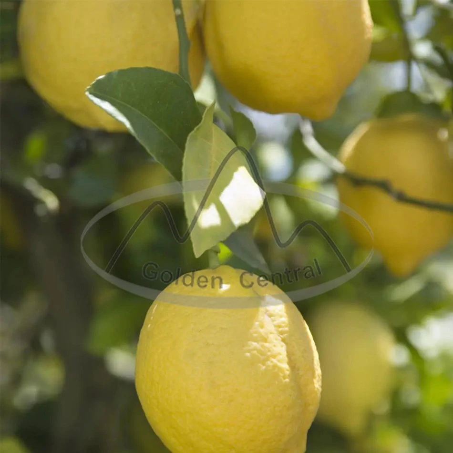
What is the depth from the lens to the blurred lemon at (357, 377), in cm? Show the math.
Edges: (339, 302), (351, 436)
True size across the line of sight: about 6.4 cm
Size in pixels = sqrt((351 - 339)^2 + (436 - 302)^2) = 135 px
Focal length: about 1990 px
Depth = focal length * true size / size in pixels = 1990 * 6.4 / 135 = 94.3 cm
